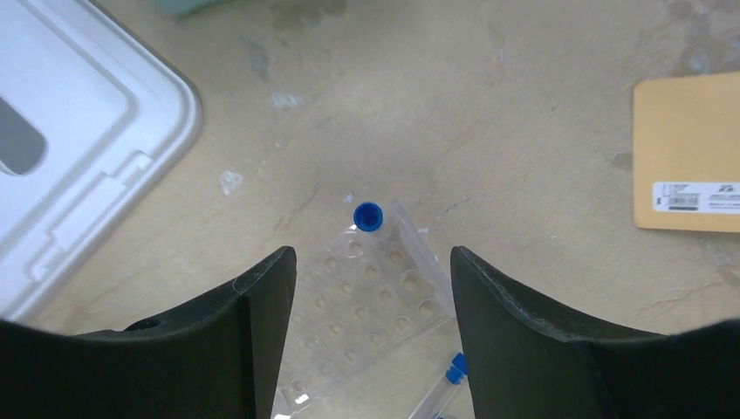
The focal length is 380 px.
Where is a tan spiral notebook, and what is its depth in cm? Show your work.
Position in the image: (687, 106)
Edge pixels: (686, 77), (686, 230)
Size in pixels = 230 - 77 = 153 px
Actual size ≈ 10.4 cm
Distance = focal length · actual size / size in pixels = 380 · 10.4 / 153 = 25.8 cm
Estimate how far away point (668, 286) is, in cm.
24.3
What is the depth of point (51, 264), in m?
0.249
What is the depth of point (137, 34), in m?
0.287
